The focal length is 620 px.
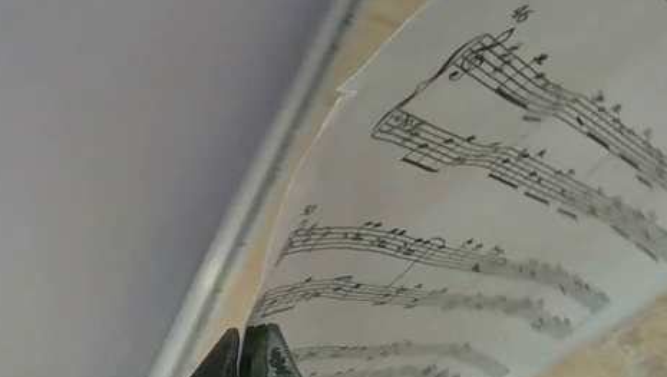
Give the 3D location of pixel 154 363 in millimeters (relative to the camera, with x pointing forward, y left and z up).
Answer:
(398, 120, -117)

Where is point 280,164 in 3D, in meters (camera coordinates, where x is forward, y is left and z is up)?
(0.402, 0.035, 0.015)

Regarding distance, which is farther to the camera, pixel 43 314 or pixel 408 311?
pixel 43 314

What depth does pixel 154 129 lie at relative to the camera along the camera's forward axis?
34.2 centimetres

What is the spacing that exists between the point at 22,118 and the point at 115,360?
176 millimetres

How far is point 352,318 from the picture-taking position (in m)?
0.17

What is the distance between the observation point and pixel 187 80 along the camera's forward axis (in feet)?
1.16

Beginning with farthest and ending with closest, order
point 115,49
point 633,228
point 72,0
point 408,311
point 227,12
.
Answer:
point 227,12 → point 115,49 → point 72,0 → point 633,228 → point 408,311

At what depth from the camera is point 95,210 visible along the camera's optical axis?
0.32 metres

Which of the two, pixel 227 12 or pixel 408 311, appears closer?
pixel 408 311

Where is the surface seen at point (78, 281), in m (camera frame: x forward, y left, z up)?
(0.325, 0.140, -0.051)

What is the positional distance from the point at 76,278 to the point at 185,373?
0.334 feet

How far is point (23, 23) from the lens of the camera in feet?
0.83

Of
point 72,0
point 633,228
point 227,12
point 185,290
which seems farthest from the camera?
point 185,290

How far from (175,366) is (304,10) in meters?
0.25

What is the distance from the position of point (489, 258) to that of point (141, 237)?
236 mm

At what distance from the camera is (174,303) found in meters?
0.40

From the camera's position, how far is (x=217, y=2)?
1.177ft

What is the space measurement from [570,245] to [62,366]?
27.8cm

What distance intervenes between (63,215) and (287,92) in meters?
0.18

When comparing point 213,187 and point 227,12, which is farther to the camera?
point 213,187

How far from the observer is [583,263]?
0.700 feet

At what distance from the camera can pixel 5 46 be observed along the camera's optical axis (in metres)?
0.25
